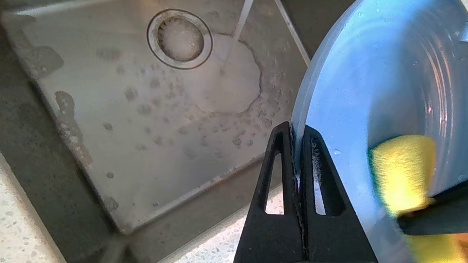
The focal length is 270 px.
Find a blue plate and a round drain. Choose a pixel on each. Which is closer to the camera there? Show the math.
Blue plate: pixel (392, 84), depth ≈ 18.6 cm
Round drain: pixel (180, 38), depth ≈ 49.1 cm
Depths: 18.6 < 49.1
Answer: blue plate
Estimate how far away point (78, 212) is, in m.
0.306
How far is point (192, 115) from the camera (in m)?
0.481
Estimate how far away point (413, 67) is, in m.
0.191
